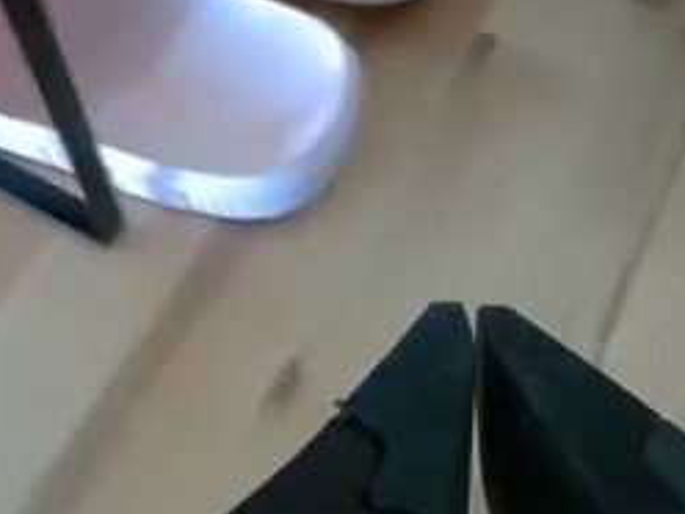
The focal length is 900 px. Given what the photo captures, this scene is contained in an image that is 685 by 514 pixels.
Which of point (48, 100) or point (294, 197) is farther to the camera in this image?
point (294, 197)

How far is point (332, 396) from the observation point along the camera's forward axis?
11.05 inches

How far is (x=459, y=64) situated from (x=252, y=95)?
0.084 meters

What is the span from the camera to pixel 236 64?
0.302 meters

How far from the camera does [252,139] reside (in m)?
0.289

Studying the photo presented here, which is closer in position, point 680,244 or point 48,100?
point 48,100

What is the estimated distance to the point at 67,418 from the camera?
0.911 feet

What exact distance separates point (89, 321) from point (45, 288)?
0.019 m

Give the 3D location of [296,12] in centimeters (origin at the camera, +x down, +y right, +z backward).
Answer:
(-8.5, -1.6, -30.6)

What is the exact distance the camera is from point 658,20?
341 millimetres

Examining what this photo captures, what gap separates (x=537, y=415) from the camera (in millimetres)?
76

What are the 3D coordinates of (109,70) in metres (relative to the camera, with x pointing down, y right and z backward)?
(-0.063, -0.078, -0.301)

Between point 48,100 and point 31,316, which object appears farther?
point 31,316

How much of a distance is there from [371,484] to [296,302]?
0.750 feet

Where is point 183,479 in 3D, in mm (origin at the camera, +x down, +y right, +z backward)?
(64, -46, -270)

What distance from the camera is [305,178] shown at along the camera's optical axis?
28.9cm

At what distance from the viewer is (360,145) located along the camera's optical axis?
317 mm

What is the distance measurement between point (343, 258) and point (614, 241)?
0.304ft

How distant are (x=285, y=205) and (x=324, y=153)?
0.021 meters

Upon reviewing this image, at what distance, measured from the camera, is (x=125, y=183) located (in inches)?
11.57

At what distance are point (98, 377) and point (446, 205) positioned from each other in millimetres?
126
